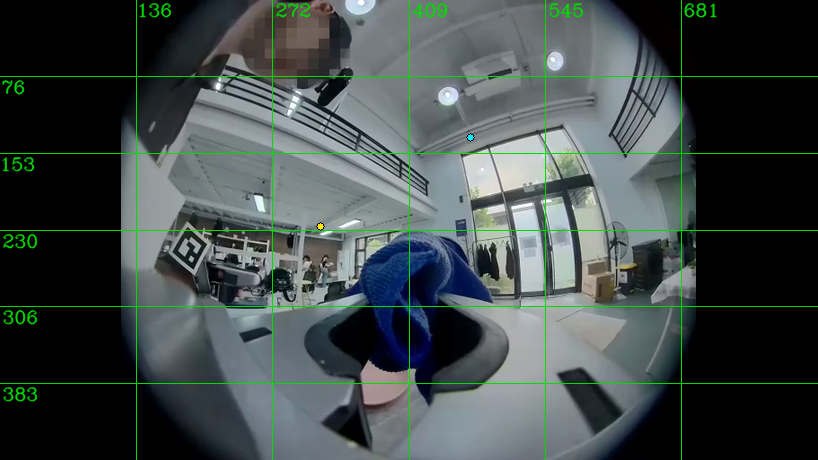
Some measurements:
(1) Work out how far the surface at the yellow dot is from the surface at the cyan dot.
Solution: 610 cm
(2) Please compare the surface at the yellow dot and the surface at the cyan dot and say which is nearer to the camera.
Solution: the surface at the cyan dot
